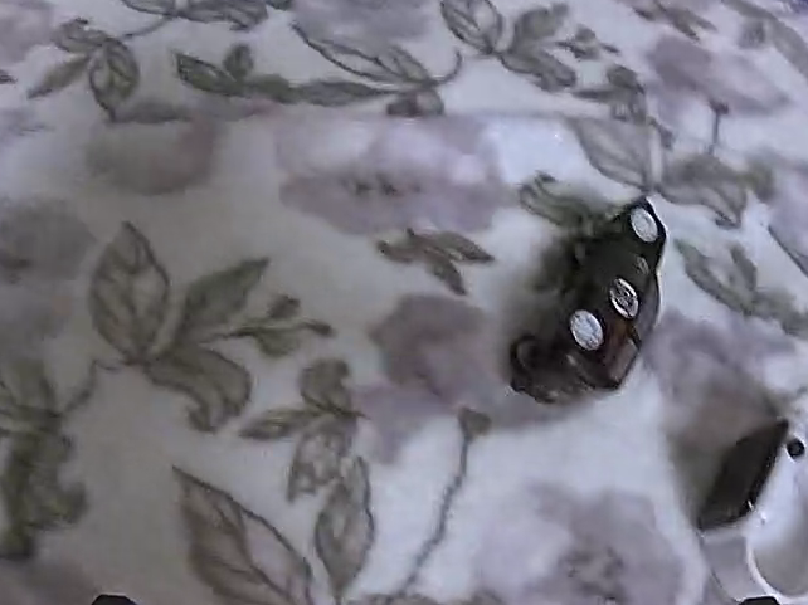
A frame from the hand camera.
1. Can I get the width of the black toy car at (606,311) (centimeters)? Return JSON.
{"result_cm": 2.9}
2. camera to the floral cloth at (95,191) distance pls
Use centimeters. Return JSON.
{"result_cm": 24.5}
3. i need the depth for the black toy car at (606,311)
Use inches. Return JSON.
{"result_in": 8.4}
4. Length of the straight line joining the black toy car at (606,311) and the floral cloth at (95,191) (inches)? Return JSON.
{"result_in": 6.9}
